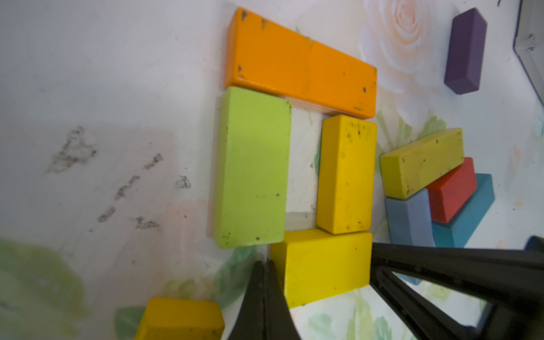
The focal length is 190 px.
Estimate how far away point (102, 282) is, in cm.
7.0
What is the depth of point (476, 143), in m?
0.206
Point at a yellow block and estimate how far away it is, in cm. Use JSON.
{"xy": [346, 174], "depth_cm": 10.2}
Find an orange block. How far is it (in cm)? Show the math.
Pixel: (300, 61)
Edge pixels: (294, 102), (310, 39)
Size in the image = √((310 - 294)² + (102 - 39)²) = 65 px
True size ≈ 2.9 cm
Distance from the camera = focal length × true size / size in the image = 190 × 2.9 / 65 = 8.5 cm
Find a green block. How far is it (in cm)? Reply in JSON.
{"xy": [253, 165], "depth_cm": 7.9}
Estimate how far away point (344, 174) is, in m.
0.102
